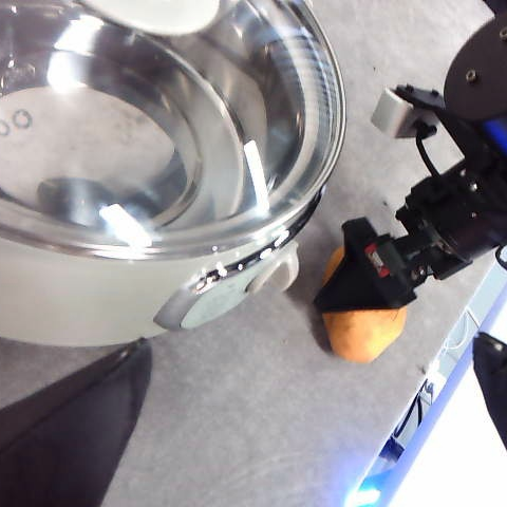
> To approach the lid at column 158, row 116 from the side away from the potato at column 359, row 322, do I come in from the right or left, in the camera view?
Left.
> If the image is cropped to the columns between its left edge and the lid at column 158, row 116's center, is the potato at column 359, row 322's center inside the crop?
No.
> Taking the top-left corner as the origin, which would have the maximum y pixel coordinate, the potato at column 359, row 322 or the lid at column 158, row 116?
The potato.
